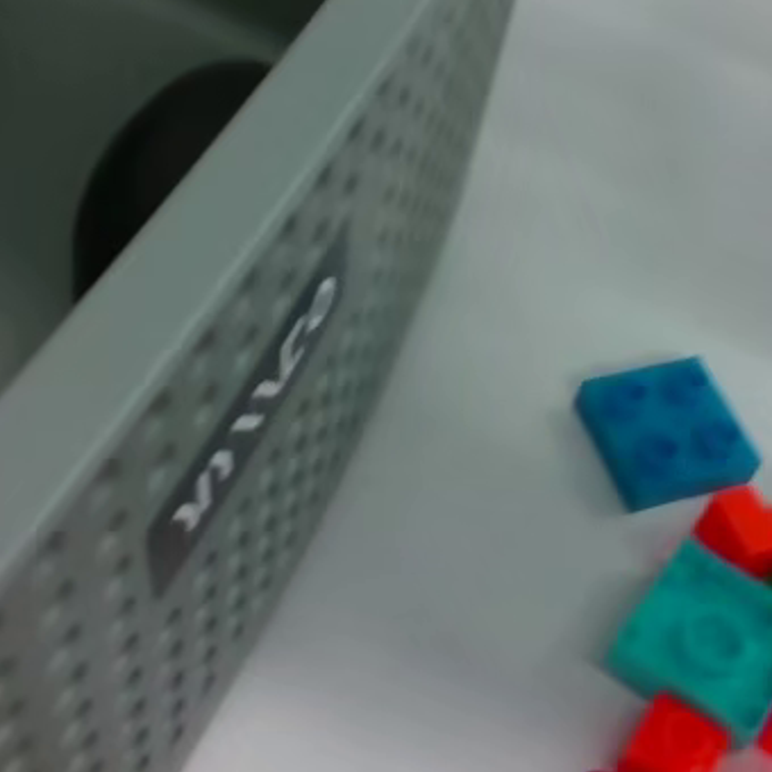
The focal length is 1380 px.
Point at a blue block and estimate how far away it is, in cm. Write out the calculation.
Location: (668, 439)
Endpoints: (634, 371), (699, 494)
Apparent span = √((699 − 634)² + (494 − 371)²) = 139 px
Actual span ≈ 3.1 cm
Depth = focal length × actual span / apparent span = 1380 × 3.1 / 139 = 30.8 cm
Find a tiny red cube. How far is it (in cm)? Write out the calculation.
Location: (741, 525)
Endpoints: (724, 559), (766, 503)
Apparent span = √((766 − 724)² + (559 − 503)²) = 70 px
Actual span ≈ 1.5 cm
Depth = focal length × actual span / apparent span = 1380 × 1.5 / 70 = 29.6 cm
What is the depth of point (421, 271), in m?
0.293
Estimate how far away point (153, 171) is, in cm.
27.1
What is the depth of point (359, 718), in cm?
26.5
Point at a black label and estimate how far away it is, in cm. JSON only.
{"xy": [210, 480], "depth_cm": 17.8}
